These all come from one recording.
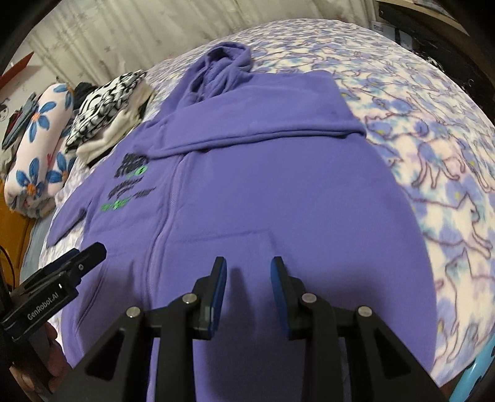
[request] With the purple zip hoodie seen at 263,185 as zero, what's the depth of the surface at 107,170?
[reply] 156 millimetres.
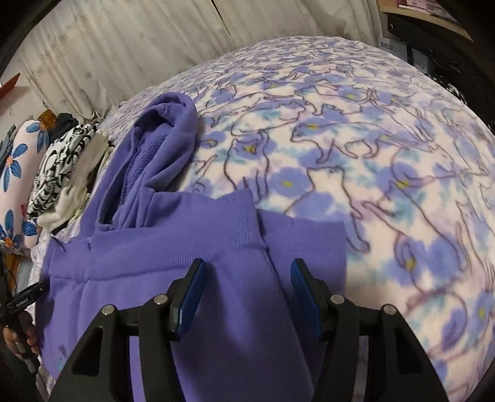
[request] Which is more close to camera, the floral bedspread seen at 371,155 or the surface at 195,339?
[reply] The surface at 195,339.
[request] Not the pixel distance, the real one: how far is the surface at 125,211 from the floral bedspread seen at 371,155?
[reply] 296 millimetres.
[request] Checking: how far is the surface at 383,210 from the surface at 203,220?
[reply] 161 millimetres.
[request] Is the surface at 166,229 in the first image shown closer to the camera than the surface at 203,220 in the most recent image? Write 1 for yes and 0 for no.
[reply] 0
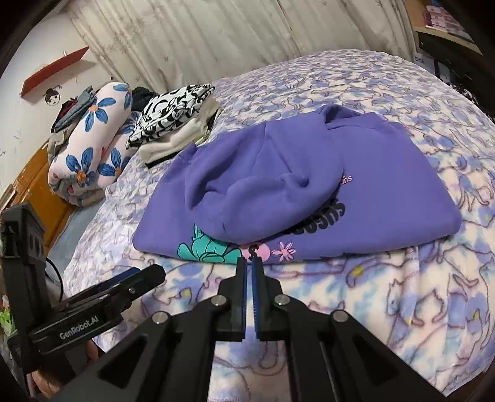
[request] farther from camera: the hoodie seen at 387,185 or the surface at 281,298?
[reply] The hoodie seen at 387,185.
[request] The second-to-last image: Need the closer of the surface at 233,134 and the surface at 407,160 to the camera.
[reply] The surface at 407,160.
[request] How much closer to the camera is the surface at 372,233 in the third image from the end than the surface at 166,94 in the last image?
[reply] 470 millimetres.
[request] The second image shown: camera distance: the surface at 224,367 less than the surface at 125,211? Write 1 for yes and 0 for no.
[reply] 1
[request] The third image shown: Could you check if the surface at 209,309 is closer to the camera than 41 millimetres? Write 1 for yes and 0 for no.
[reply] 0
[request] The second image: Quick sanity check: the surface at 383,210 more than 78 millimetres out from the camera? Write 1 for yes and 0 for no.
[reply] 1
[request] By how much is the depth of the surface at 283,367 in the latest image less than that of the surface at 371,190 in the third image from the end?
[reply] 27 millimetres.
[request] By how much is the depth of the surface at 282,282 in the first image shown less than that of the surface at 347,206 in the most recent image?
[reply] 101 millimetres.
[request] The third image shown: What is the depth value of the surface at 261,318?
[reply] 70 millimetres.
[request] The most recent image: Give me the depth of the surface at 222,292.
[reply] 89 millimetres.
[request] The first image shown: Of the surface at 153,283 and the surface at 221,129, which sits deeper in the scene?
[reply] The surface at 221,129.
